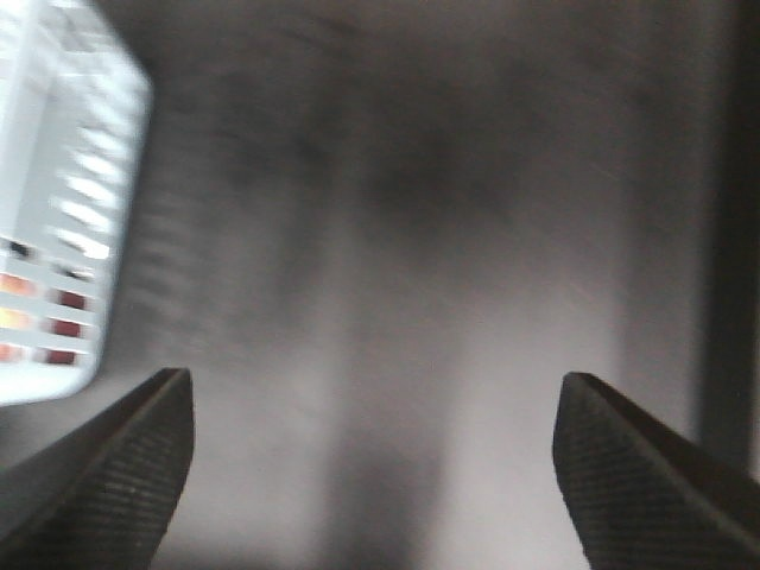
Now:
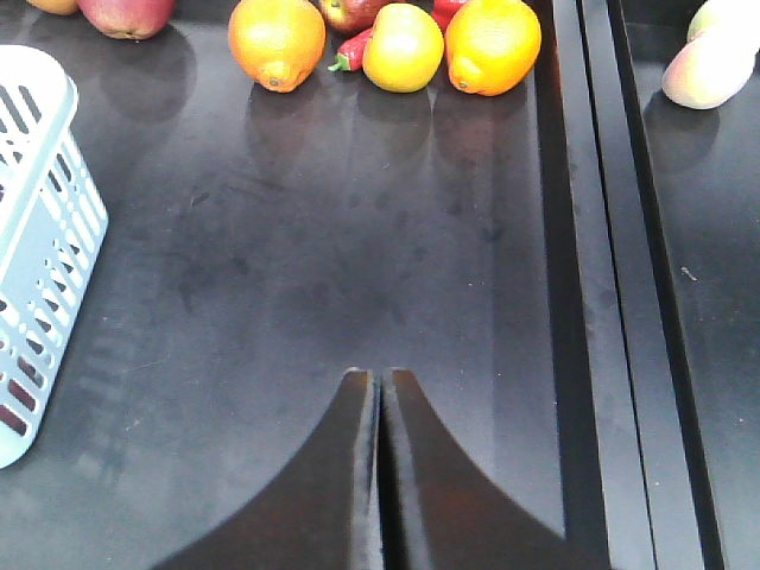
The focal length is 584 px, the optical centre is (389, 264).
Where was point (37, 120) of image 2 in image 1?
out of view
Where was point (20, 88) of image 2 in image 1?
out of view
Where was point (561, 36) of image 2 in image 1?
out of view
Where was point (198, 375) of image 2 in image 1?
[265, 292]
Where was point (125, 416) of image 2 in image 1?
[190, 337]
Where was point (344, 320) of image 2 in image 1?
[435, 223]
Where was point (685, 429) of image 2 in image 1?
out of view
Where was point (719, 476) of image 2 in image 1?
out of view
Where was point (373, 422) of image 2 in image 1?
on the gripper
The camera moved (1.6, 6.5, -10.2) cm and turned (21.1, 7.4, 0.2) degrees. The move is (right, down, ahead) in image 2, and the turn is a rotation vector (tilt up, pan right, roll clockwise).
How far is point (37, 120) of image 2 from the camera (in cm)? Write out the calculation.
Match in image 1: out of view, so can't triangulate
Estimated depth ≈ 42.5 cm
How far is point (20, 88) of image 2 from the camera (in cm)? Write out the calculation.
Match in image 1: out of view, so can't triangulate
Estimated depth ≈ 40.8 cm
